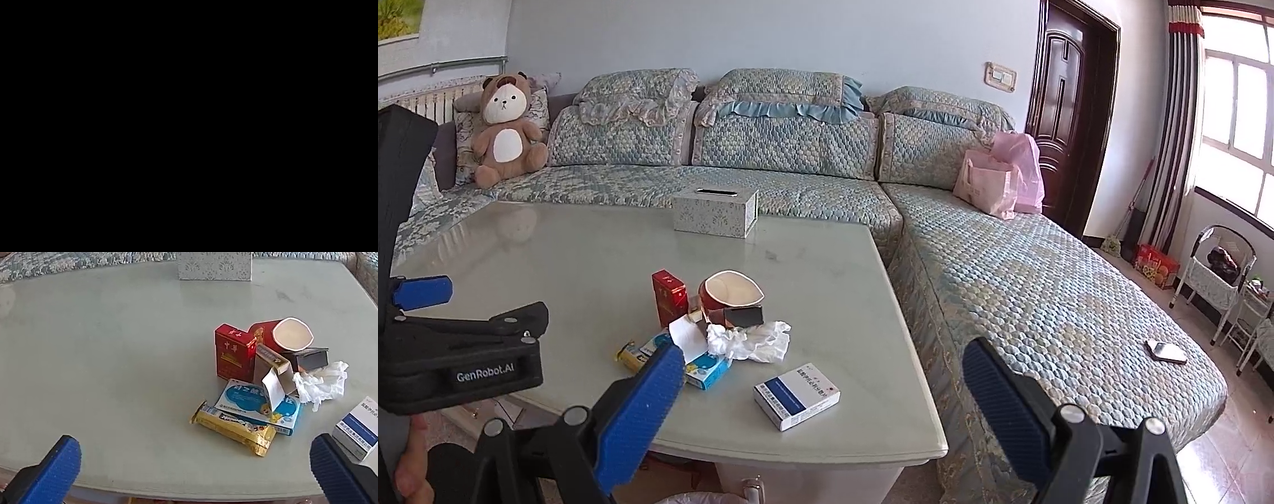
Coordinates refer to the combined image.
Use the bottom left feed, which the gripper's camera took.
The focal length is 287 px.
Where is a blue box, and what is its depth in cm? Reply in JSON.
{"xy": [260, 408], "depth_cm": 37.6}
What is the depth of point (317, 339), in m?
0.51
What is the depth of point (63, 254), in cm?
120.8
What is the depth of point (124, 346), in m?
0.54
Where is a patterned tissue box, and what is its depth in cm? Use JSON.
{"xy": [215, 257], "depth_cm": 67.6}
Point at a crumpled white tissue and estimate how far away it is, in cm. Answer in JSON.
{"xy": [321, 385], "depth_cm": 36.7}
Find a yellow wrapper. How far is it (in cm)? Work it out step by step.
Position in the image: (235, 428)
Opposite edges: (198, 407), (270, 444)
Size in the image = √((270 − 198)² + (444 − 407)²) = 81 px
True size ≈ 10.8 cm
Distance = focal length × true size ÷ size in the image = 287 × 10.8 ÷ 81 = 38.3 cm
